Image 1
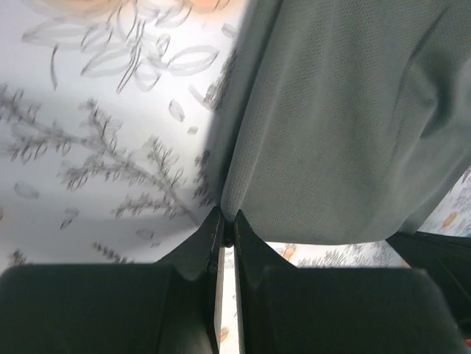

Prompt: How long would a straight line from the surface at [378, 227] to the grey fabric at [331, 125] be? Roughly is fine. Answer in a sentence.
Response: The distance is about 12 centimeters.

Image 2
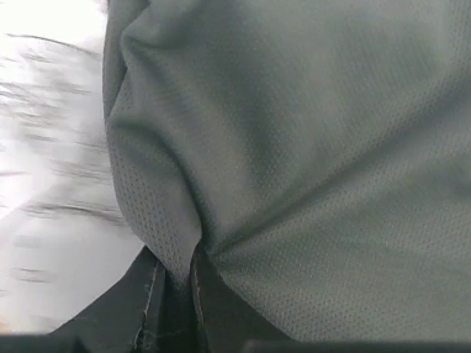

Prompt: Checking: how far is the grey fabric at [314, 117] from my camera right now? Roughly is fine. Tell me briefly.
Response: 15 centimeters or so.

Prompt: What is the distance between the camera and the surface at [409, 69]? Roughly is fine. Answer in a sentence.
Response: It's 16 centimeters away.

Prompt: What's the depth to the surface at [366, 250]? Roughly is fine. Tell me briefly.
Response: Looks like 16 centimeters.

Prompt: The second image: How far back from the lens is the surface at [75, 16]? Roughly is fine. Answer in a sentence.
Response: That's 14 centimeters.

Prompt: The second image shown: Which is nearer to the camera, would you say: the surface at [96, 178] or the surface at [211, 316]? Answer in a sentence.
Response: That's the surface at [211, 316].

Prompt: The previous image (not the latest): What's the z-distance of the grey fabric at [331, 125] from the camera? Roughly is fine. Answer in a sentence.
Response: It's about 16 centimeters away.

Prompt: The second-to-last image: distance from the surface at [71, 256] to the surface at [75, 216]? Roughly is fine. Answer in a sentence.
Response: I'd say 2 centimeters.

